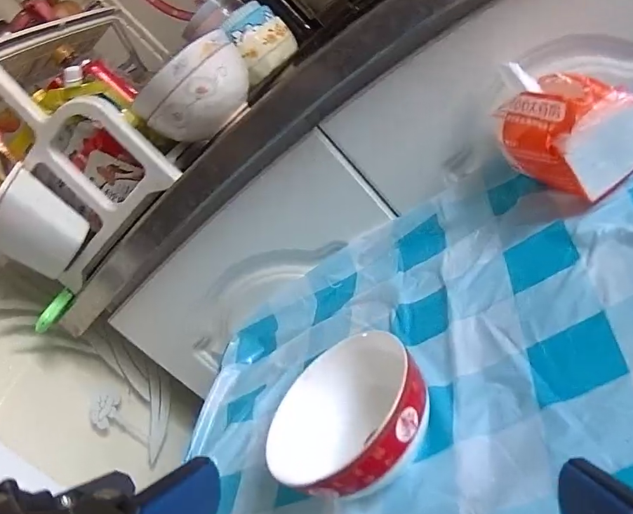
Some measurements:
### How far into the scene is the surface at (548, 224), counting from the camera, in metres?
Its depth is about 0.364 m.

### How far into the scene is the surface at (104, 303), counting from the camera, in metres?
Its depth is about 0.621 m.

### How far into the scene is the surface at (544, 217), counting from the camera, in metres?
Its depth is about 0.373 m.

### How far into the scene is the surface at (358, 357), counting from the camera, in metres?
Its depth is about 0.332 m.

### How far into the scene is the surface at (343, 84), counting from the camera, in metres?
Its depth is about 0.451 m.

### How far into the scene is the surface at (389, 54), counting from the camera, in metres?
Its depth is about 0.430 m.

